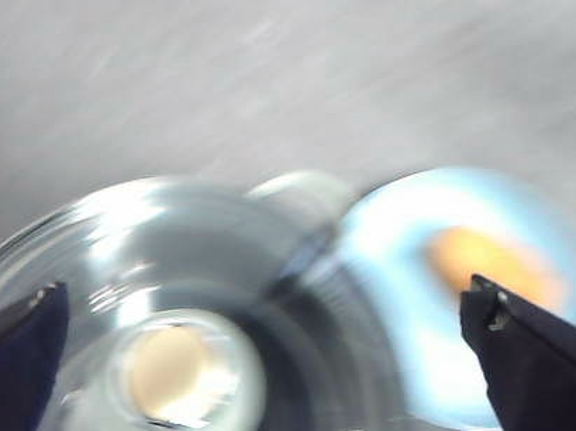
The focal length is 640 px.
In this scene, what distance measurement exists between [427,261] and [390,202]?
0.062 m

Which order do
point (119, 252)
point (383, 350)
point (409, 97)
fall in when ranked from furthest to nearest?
point (409, 97) > point (119, 252) > point (383, 350)

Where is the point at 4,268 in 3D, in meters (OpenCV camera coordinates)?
(-0.151, 0.028, 0.342)

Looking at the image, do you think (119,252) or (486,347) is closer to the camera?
(486,347)

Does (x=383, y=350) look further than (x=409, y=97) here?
No

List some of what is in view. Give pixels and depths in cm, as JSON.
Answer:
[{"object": "lid", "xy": [161, 269], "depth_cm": 38.5}, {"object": "potato", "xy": [493, 261], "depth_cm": 47.9}, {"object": "plate", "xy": [399, 255], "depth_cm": 52.6}]

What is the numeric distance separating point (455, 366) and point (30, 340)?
0.436 meters

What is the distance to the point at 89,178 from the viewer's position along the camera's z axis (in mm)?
527

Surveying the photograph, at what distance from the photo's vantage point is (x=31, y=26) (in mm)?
598

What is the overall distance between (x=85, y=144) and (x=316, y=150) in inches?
7.96

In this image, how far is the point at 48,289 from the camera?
0.106 metres

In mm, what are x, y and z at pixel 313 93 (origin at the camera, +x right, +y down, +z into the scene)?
(24, -116, 604)

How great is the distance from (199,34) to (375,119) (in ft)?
0.634

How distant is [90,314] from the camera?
0.368 meters

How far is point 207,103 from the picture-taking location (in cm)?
58.3

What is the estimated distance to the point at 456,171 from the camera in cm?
58.0

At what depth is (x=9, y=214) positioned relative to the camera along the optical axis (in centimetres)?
50.2

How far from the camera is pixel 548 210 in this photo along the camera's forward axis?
0.572 meters
